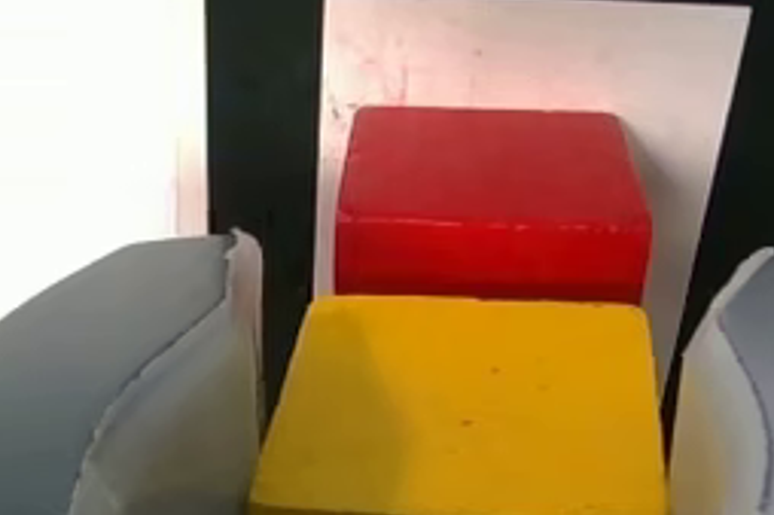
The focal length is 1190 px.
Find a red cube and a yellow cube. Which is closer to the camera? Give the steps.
Red cube: at (461, 202), depth ≈ 15.5 cm
Yellow cube: at (461, 492), depth ≈ 11.5 cm
Compare the depths: 11.5 < 15.5
Closer: yellow cube
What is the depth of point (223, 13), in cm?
18.1
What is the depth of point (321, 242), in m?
0.20
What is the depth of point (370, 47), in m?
0.18
